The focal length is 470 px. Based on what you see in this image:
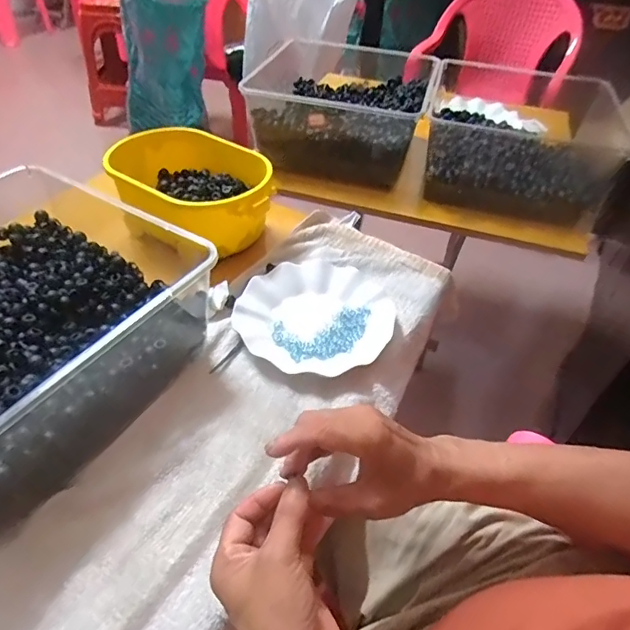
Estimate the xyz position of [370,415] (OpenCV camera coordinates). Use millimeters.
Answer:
(41, 76, 356)

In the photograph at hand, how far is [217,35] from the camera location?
1.60 m

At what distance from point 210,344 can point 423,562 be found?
12.41 inches

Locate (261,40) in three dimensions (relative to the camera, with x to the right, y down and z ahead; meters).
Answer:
(-0.170, -0.868, 1.499)

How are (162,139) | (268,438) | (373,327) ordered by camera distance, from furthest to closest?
1. (162,139)
2. (373,327)
3. (268,438)

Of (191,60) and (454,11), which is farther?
(454,11)

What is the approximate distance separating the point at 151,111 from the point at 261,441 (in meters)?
1.50

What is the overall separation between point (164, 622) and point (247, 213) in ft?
1.43

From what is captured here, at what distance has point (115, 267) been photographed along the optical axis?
0.52 m

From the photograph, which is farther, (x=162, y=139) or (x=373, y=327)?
(x=162, y=139)

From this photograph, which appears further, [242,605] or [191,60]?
[191,60]

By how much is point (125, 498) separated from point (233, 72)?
184.7cm

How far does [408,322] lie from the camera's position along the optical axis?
58.7 centimetres

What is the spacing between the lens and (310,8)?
1.54 m

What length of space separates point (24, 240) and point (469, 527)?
0.57m

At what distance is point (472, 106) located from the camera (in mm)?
1135

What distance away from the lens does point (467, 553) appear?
0.44m

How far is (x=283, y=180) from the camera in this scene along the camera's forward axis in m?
0.83

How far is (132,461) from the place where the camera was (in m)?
0.44

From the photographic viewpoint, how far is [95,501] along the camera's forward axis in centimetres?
41.1

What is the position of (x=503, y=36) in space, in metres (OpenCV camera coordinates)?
(0.651, -0.962, 1.637)

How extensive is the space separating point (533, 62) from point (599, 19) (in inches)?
8.93

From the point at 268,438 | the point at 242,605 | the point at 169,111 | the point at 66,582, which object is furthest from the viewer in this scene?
the point at 169,111
